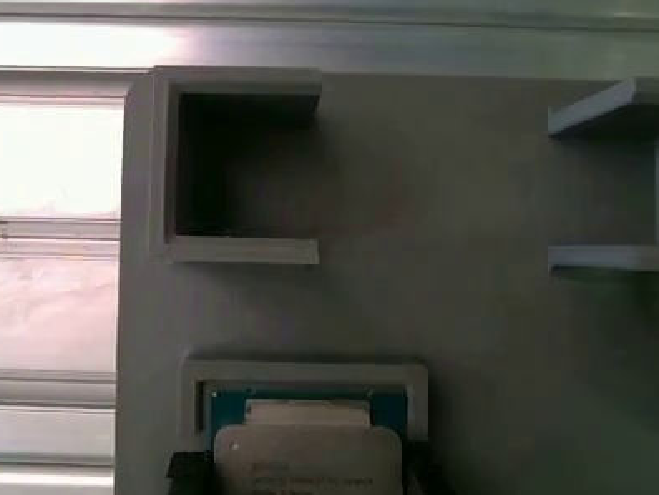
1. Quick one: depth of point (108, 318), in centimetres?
16.9cm.
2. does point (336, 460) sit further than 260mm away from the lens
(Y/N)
N.
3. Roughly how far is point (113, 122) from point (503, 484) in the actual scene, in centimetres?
13.6cm.
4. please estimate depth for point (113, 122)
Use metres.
0.168m.
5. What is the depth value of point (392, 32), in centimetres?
17.5cm.
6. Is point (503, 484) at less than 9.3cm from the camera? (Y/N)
N.
